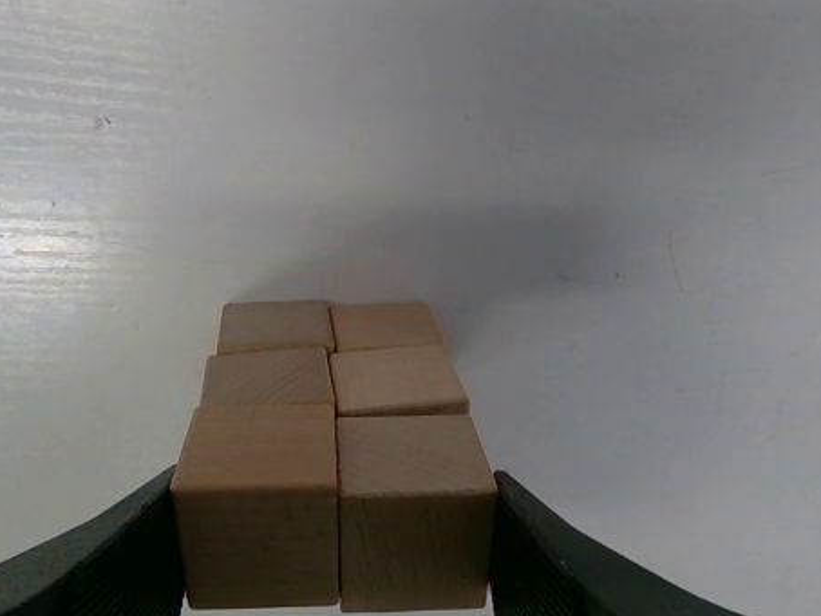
Prompt: Is the plain light-tan wooden cube located at <416, 483> at a distance of less than 10 mm from the tips of the gripper fingers?
Response: Nope.

Prompt: How far is the plain block located at <413, 380> in front of your fingers, counting only the direction they point? Roughly is fine. Reply in plain English.
Response: The along-axis distance from the fingertips to the plain block located at <413, 380> works out to 28 mm.

Prompt: From the jaws, how far left or right is the plain block located at <413, 380>? Roughly is fine. Reply in plain English.
Response: The left/right gap between the gripper fingers and the plain block located at <413, 380> measures 16 mm to the right.

